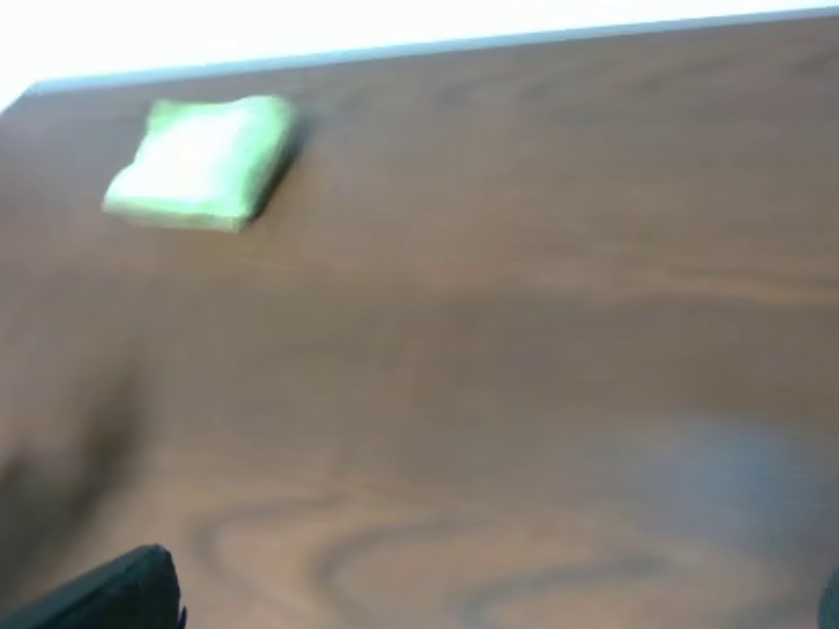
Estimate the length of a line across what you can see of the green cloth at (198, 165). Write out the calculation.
Actual span ≈ 12.6 cm
Edges: (194, 227), (203, 105)
Apparent span = √((203 − 194)² + (227 − 105)²) = 122 px
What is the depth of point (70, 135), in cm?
82.9
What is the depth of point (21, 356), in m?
0.592
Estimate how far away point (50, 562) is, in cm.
45.0
